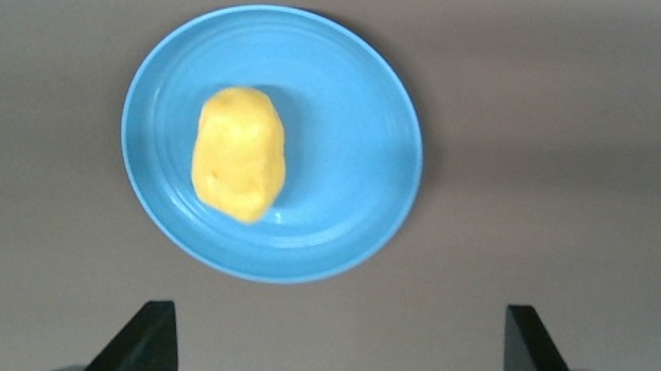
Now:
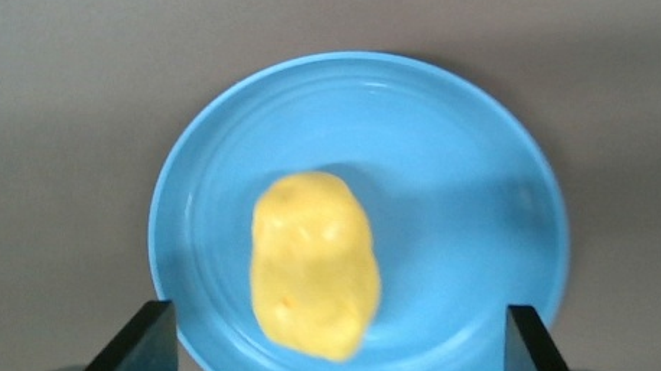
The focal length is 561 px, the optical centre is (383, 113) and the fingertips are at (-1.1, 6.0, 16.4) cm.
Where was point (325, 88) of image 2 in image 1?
[269, 29]
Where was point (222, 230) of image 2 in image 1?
[178, 117]
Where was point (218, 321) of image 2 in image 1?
[164, 183]
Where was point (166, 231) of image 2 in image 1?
[136, 113]
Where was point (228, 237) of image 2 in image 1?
[181, 123]
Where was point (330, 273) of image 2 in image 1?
[249, 159]
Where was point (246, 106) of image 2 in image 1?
[207, 32]
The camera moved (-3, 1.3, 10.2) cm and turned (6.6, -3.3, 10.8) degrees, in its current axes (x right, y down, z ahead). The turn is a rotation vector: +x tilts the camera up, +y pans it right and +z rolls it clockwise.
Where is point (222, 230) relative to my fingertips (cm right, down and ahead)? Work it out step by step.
Same point in image 1: (178, 117)
Lens distortion: small, but the point shifts too little to triangulate reliably
Estimated depth ~ 27.8 cm
Right of the camera = (x - centre x) * depth / focal length = (222 - 383) * 27.8 / 561 = -8.0 cm
Down from the camera = (y - centre y) * depth / focal length = (230 - 113) * 27.8 / 561 = 5.8 cm
Offset = (right, down, depth) - fingertips = (-8.0, 5.8, 27.8) - (-1.1, 6.0, 16.4) = (-6.9, -0.2, 11.4) cm
Would the fingertips close on that exact spot? no
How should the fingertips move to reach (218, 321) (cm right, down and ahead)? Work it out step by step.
Same point in image 1: (164, 183)
Lens distortion: small
With the camera's turn undone = (164, 183) rotated by (-6.6, 3.3, -10.8) degrees = (218, 285)
Disparity in y = 285 - 321 = -36 px
Pixels from centre = 285 - 113 = 172 px
Depth = (focal length * move down - pixels from centre * move ahead) / disparity = (561 * 1.3 - 172 * 10.2) / (-36) = (729.3 - 1754.4) / (-36) = -1025.1 / (-36) = 28.5 cm
Right of the camera = (x - centre x) * depth / focal length = (218 - 383) * 28.5 / 561 = -8.4 cm
Down from the camera = (y - centre y) * depth / focal length = (321 - 113) * 28.5 / 561 = 10.6 cm
Offset = (right, down, depth) - fingertips = (-8.4, 10.6, 28.5) - (-1.1, 6.0, 16.4) = (-7.3, 4.6, 12.1) cm
Would the fingertips close on that exact spot? no
